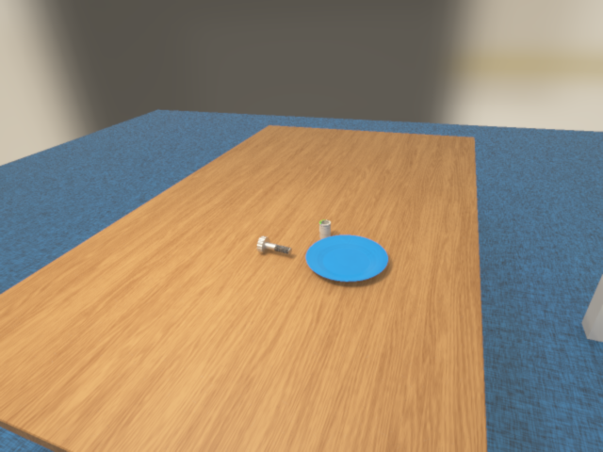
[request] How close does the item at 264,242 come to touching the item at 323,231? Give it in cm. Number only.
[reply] 11.9
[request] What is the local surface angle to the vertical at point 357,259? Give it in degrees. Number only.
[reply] 90
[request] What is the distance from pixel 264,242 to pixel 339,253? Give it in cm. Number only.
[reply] 21.3
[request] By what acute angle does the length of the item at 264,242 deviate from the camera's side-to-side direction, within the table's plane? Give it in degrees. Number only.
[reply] 26
